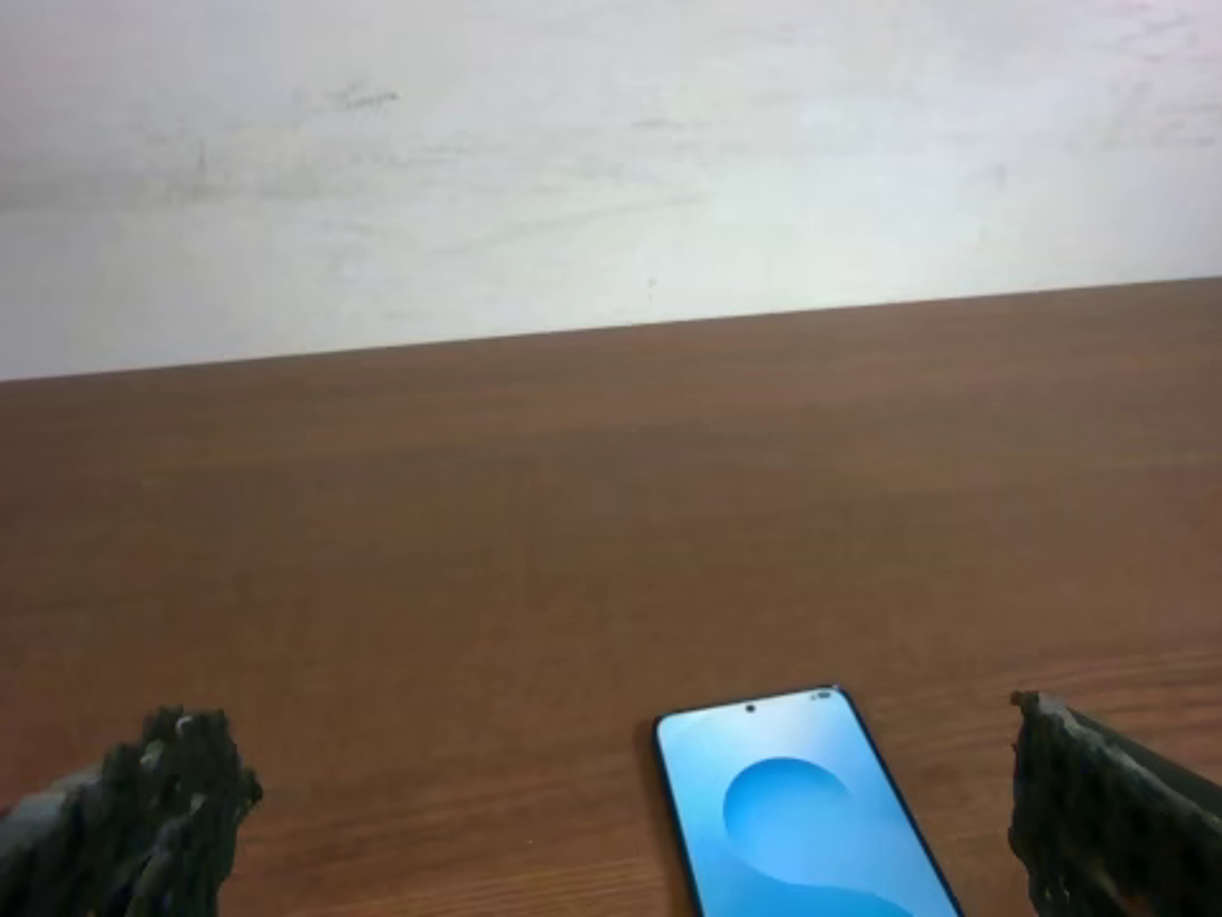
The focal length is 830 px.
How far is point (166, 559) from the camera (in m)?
0.41
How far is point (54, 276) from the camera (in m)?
0.55
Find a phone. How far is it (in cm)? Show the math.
Position in the image: (803, 844)
Edge pixels: (679, 838), (902, 799)
Span in the image = √((902 − 679)² + (838 − 799)²) = 226 px
True span ≈ 7.7 cm
Distance = focal length × true span / span in the image = 830 × 7.7 / 226 = 28.3 cm
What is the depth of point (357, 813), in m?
0.28
